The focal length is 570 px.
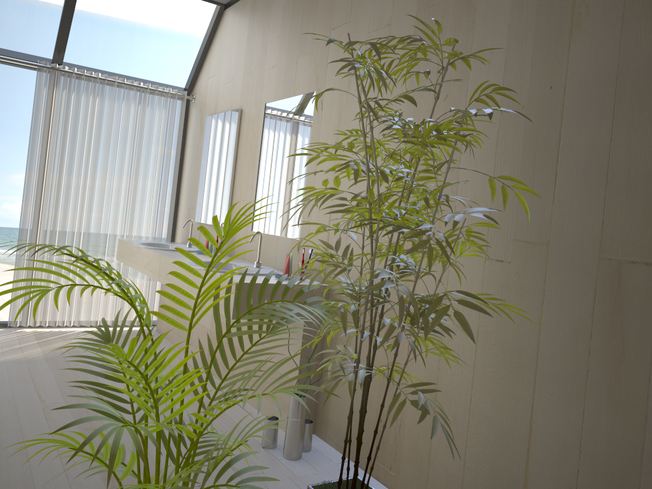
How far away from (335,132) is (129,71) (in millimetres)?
12702

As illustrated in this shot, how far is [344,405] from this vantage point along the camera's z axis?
2835mm

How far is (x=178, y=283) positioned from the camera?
3398mm

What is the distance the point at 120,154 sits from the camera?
478 centimetres

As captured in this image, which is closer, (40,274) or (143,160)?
(40,274)

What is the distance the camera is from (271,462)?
2646 millimetres

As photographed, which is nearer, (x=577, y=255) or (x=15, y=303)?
(x=577, y=255)

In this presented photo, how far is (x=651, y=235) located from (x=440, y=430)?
3.62ft

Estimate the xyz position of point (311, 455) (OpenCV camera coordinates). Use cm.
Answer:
(-7, 99, 277)

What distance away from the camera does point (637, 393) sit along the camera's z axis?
5.43ft

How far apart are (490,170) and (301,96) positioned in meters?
1.59

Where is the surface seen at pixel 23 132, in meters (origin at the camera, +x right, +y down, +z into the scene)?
(-7.13, -2.64, 13.37)

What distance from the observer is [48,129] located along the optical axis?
14.5ft

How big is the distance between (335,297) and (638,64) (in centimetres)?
174

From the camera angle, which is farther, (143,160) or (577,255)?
(143,160)

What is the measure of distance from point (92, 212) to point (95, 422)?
2.30 m

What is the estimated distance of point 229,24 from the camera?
4.46 meters

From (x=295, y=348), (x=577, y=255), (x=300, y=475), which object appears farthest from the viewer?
(x=295, y=348)

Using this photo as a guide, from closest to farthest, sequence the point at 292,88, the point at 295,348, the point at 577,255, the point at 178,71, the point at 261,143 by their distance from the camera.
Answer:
the point at 577,255 < the point at 295,348 < the point at 292,88 < the point at 261,143 < the point at 178,71

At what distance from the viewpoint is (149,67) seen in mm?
14273

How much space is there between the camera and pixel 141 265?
4.09m

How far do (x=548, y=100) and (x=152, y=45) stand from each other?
14.1 meters

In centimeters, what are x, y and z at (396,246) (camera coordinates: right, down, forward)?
(22, 0, 183)
